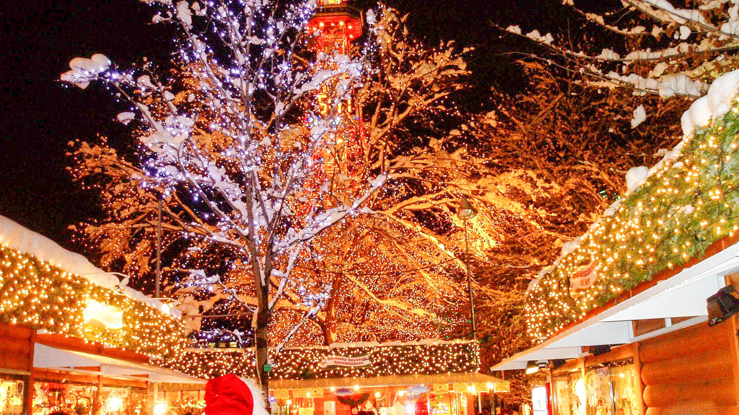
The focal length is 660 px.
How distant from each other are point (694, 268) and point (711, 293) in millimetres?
1777

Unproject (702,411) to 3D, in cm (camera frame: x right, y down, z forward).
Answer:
(322, 198, 636)

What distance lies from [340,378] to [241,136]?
6.66 m

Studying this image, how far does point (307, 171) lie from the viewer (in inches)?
520

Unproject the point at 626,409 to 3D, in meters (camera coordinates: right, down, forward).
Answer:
(3.59, 2.82, 9.19)

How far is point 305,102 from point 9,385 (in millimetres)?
10647

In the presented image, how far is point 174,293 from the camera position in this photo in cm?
1773

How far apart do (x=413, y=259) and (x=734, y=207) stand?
13692 millimetres

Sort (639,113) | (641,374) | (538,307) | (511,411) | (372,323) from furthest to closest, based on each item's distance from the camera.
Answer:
(511,411) > (372,323) > (538,307) > (641,374) > (639,113)

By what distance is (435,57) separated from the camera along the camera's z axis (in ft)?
54.3

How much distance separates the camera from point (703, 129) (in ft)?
18.7

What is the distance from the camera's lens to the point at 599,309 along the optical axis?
917 cm

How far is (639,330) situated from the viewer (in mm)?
8761

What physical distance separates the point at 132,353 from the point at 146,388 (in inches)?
66.8

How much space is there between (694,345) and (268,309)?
284 inches

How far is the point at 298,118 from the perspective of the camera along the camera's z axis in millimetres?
18779

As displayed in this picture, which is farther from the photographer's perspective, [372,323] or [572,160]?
[372,323]

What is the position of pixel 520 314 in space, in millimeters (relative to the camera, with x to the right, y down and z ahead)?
(4129, 2939, 17989)

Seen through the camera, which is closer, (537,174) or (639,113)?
(639,113)

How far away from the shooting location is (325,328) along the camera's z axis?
63.2 feet

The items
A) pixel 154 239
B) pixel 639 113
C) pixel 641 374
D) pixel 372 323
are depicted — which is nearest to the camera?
pixel 639 113

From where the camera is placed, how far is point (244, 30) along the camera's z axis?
39.8 ft
